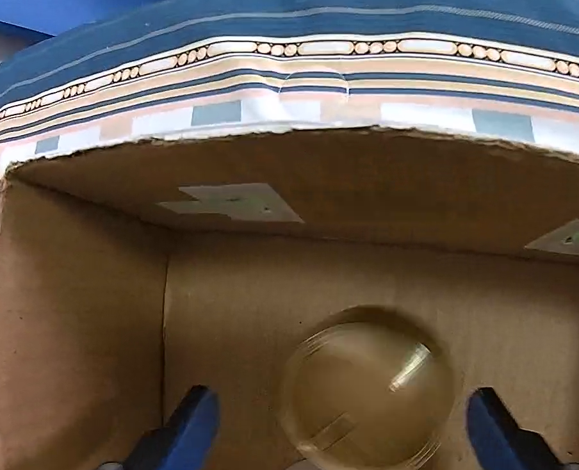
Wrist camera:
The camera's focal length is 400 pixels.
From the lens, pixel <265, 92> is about 0.203 m away.
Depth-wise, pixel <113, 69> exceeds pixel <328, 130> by 0.167 m.
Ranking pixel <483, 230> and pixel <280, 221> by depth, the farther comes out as pixel <280, 221>.
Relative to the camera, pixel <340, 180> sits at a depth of 0.101 m.
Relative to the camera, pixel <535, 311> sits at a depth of 0.151 m.
